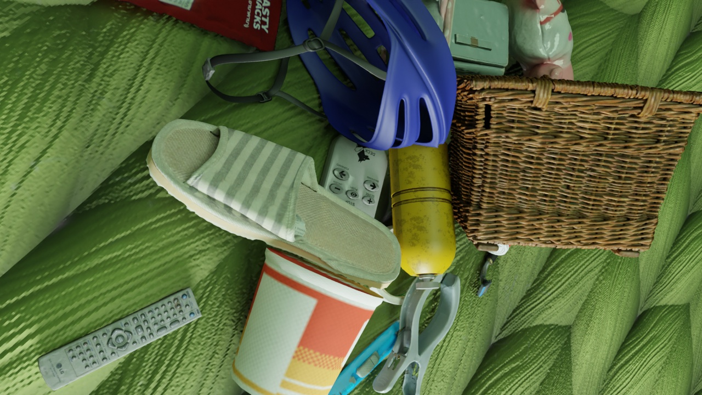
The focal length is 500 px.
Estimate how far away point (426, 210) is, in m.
0.537
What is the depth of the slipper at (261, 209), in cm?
48.6
